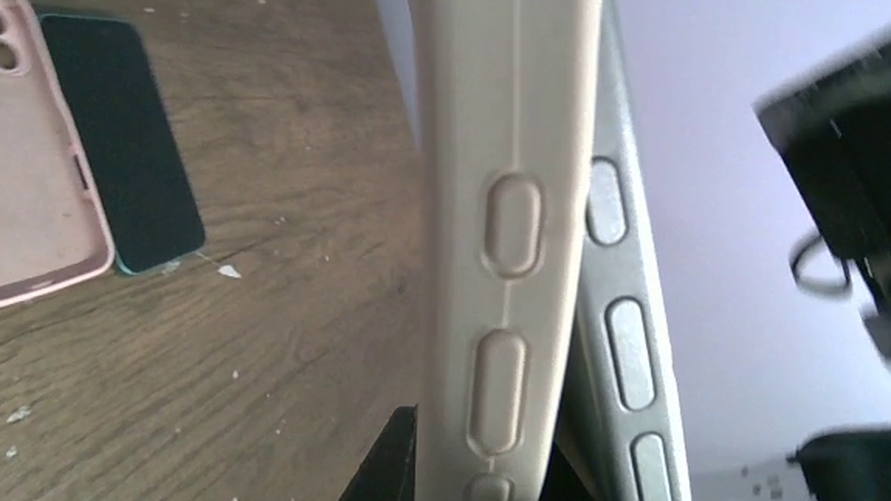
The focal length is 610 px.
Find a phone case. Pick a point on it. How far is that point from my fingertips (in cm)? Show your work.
Where the fingertips would meet: pixel (462, 440), depth ≈ 9.5 cm
Phone case: pixel (34, 238), depth ≈ 29.2 cm
Forward = object depth - fingertip depth = 29.2 - 9.5 = 19.7 cm
Right of the fingertips ≈ -20.6 cm
Down from the fingertips ≈ -2.6 cm
Straight-line distance = sqrt(forward^2 + right^2 + down^2) = sqrt(19.7^2 + (-20.6)^2 + (-2.6)^2) = 28.6 cm
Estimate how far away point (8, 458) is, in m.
0.263
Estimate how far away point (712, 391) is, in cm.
81.8
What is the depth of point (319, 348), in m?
0.500
